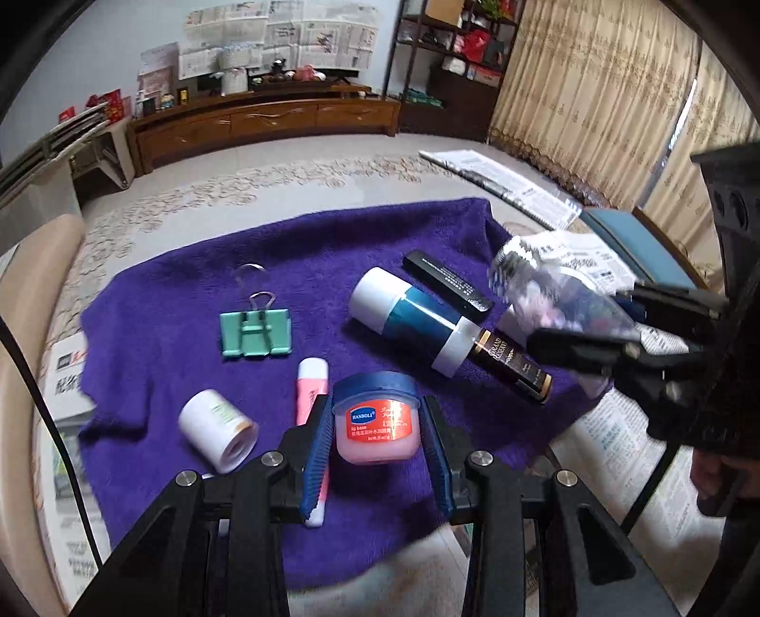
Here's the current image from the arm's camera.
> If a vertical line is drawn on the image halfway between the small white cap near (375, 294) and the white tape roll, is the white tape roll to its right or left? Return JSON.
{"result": "left"}
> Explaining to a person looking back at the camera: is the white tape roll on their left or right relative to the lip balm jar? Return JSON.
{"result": "right"}
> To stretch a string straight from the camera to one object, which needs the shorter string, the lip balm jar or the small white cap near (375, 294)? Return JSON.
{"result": "the lip balm jar"}
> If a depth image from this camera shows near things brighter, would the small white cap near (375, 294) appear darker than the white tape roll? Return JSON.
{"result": "yes"}
